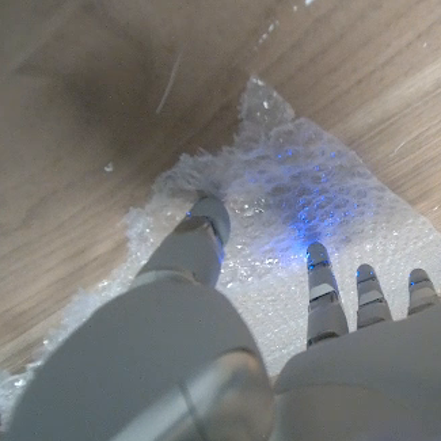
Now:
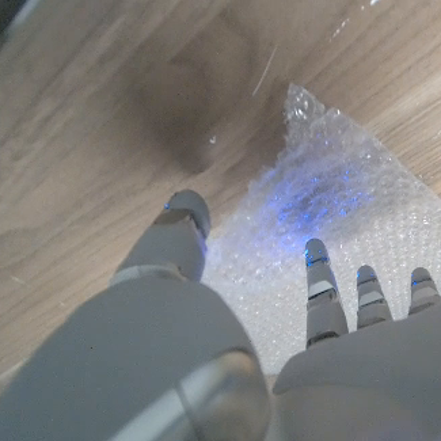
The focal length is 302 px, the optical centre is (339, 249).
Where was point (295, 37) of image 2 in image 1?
[206, 42]
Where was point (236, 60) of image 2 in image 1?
[124, 70]
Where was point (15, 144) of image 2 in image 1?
out of view
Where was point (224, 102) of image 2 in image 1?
[116, 122]
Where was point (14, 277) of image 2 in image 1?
out of view
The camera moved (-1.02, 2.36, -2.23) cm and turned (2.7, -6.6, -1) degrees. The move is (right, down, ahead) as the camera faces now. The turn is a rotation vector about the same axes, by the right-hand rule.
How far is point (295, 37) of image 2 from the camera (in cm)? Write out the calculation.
Same point in image 1: (206, 42)
Lens distortion: small, but non-square pixels can throw off triangulation
Depth by eye ≈ 11.6 cm
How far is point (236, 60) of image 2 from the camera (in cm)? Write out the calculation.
Same point in image 1: (124, 70)
Lens distortion: small, but non-square pixels can throw off triangulation
Depth by eye ≈ 11.6 cm
